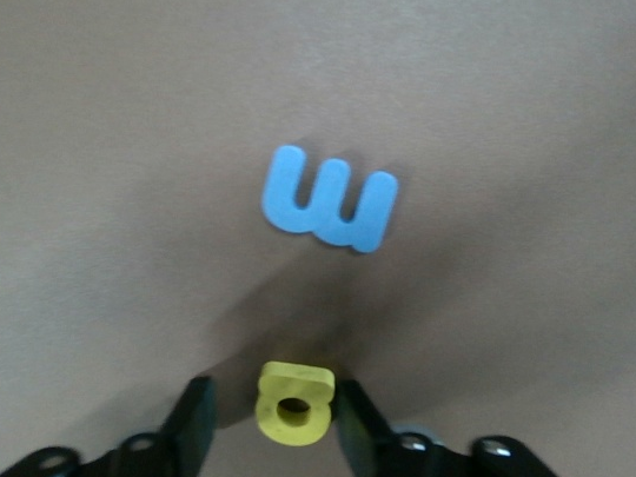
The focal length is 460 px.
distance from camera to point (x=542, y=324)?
Approx. 141mm.
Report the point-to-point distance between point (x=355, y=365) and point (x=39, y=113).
Approx. 125mm.
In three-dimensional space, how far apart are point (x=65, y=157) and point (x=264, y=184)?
Approx. 62mm.
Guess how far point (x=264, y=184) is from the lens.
Approx. 136mm.
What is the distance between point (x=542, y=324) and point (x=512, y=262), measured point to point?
Approx. 22mm.
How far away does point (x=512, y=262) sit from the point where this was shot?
Approx. 137mm.
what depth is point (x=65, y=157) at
Approx. 136mm.
